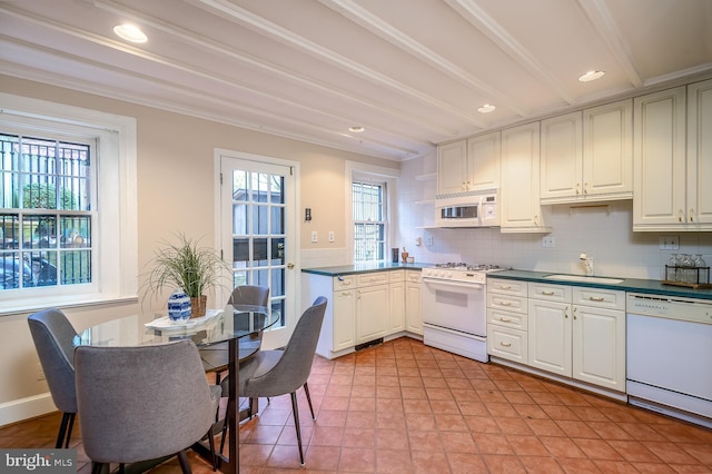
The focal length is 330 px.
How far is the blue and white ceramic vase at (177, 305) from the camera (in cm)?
190.1
